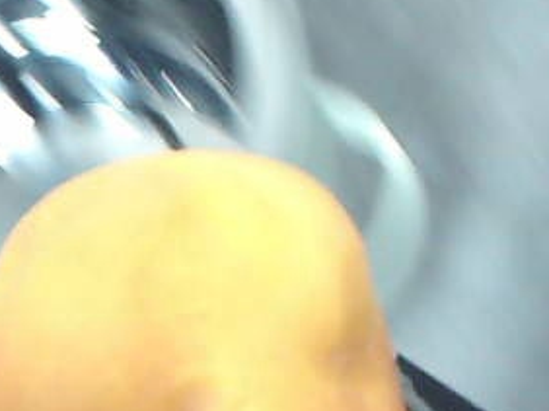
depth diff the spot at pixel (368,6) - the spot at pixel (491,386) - 9 centimetres
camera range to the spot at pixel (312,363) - 9 centimetres
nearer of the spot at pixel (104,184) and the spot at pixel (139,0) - The spot at pixel (104,184)
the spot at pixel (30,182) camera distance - 39 centimetres
